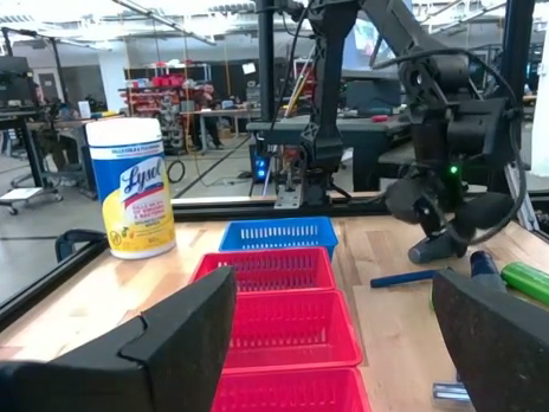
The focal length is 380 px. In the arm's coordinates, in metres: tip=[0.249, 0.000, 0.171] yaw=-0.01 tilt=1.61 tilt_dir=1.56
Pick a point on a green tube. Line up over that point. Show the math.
Green tube: at (546, 288)
Spot straight below the gripper: below the image
Gap right in the image ~ 0.235 m
Gap up in the image ~ 0.248 m
Image right, in the arm's axes = (cos(yaw), sin(yaw)) = (cos(-0.01), sin(-0.01)) = (1.000, -0.010)
Image up, in the arm's axes = (-sin(yaw), cos(yaw)) = (0.010, 1.000)
Move = gap right * image right + gap up * image up = 0.235 * (1.000, -0.010) + 0.248 * (0.010, 1.000) = (0.237, 0.246) m
Goal = tip + move = (0.249, 0.000) + (0.237, 0.246) = (0.486, 0.246) m
Distance to move = sqrt(0.237**2 + 0.246**2) = 0.342 m
Lined up before moving (within 0.02 m)? 0.342 >= 0.02, so no
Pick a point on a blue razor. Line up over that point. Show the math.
Blue razor: at (402, 281)
Spot straight below the gripper: below the image
Gap right in the image ~ 0.093 m
Gap up in the image ~ 0.270 m
Image right, in the arm's axes = (cos(yaw), sin(yaw)) = (cos(-0.01), sin(-0.01)) = (1.000, -0.010)
Image up, in the arm's axes = (-sin(yaw), cos(yaw)) = (0.010, 1.000)
Move = gap right * image right + gap up * image up = 0.093 * (1.000, -0.010) + 0.270 * (0.010, 1.000) = (0.096, 0.269) m
Goal = tip + move = (0.249, 0.000) + (0.096, 0.269) = (0.345, 0.269) m
Distance to move = sqrt(0.096**2 + 0.269**2) = 0.286 m
Lined up before moving (within 0.02 m)? 0.286 >= 0.02, so no
